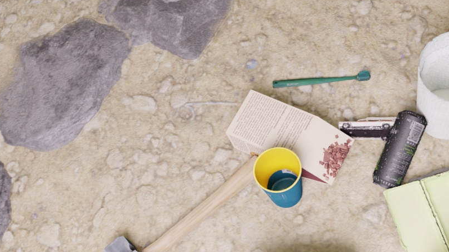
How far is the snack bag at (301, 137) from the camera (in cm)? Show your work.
Opposite edges: (234, 115), (344, 160)
True size across the view: about 21.4 cm
Size in pixels = sqrt((344 - 234)^2 + (160 - 115)^2) = 119 px
Focal length: about 510 px
Depth = focal length * true size / size in pixels = 510 * 21.4 / 119 = 91.7 cm
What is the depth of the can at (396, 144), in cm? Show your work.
Opposite edges: (414, 112), (382, 187)
True size across the view: about 14.1 cm
Size in pixels = sqrt((414 - 382)^2 + (187 - 112)^2) = 82 px
Depth = focal length * true size / size in pixels = 510 * 14.1 / 82 = 87.7 cm
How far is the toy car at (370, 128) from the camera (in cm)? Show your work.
Opposite edges: (338, 127), (392, 127)
True size across the view: about 9.8 cm
Size in pixels = 392 - 338 = 54 px
Depth = focal length * true size / size in pixels = 510 * 9.8 / 54 = 92.6 cm
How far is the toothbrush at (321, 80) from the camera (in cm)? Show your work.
Opposite edges: (272, 83), (370, 75)
True size across the view: about 19.0 cm
Size in pixels = sqrt((370 - 272)^2 + (83 - 75)^2) = 98 px
Depth = focal length * true size / size in pixels = 510 * 19.0 / 98 = 98.9 cm
